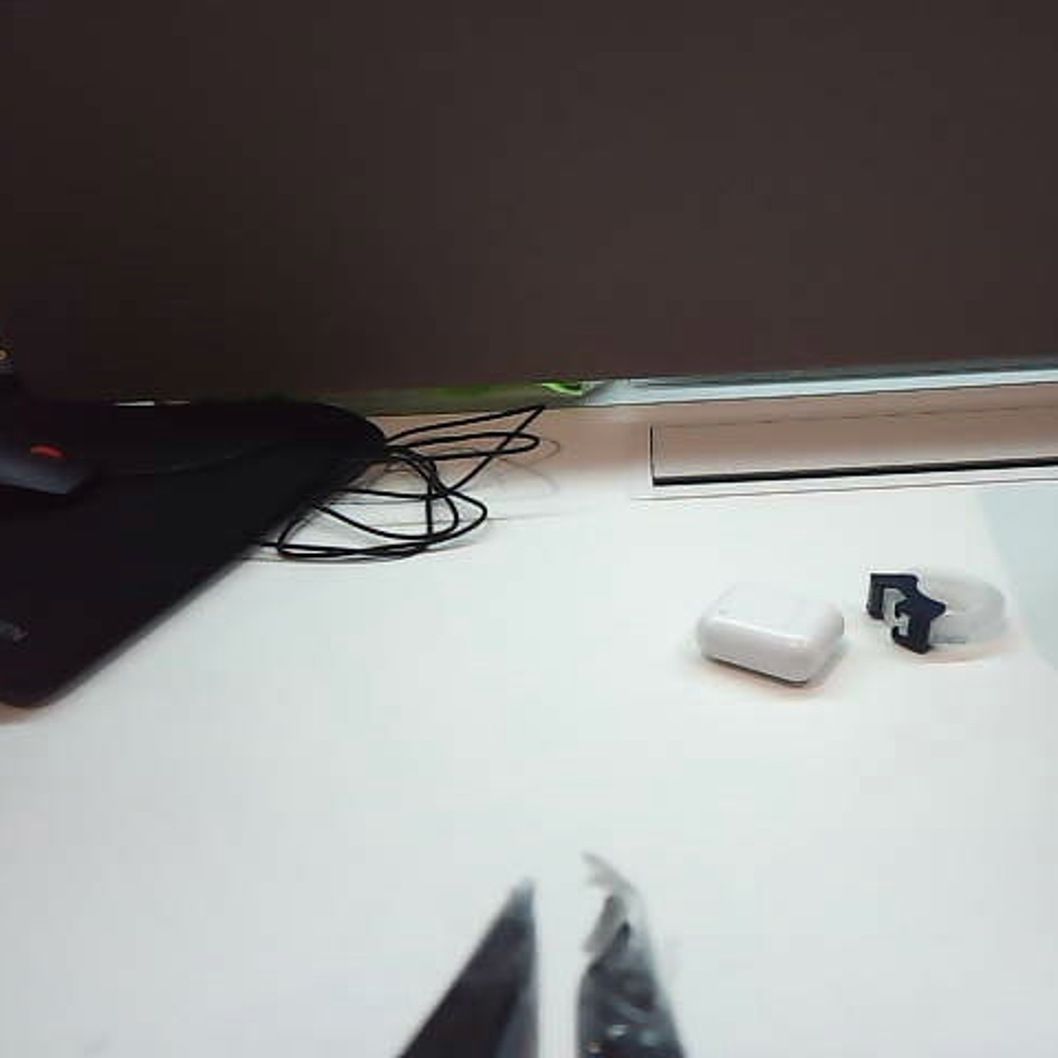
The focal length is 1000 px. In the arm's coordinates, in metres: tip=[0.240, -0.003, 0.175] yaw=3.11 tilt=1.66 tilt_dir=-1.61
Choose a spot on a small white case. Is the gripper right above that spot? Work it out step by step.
Small white case: at (776, 633)
Where the gripper would land: below the picture
Gap right in the picture ≈ 0.044 m
Gap up in the picture ≈ 0.274 m
Picture right, in the arm's axes = (cos(yaw), sin(yaw)) = (cos(3.11), sin(3.11)) = (-1.000, 0.032)
Picture up, in the arm's axes = (-sin(yaw), cos(yaw)) = (-0.032, -1.000)
Move = gap right × picture right + gap up × picture up = 0.044 × (-1.000, 0.032) + 0.274 × (-0.032, -1.000) = (-0.053, -0.273) m
Goal = tip + move = (0.240, -0.003) + (-0.053, -0.273) = (0.187, -0.276) m
Distance to move = √((-0.053)² + (-0.273)²) = 0.278 m
Lined up (within 0.02 m)? 0.278 ≥ 0.02, so no
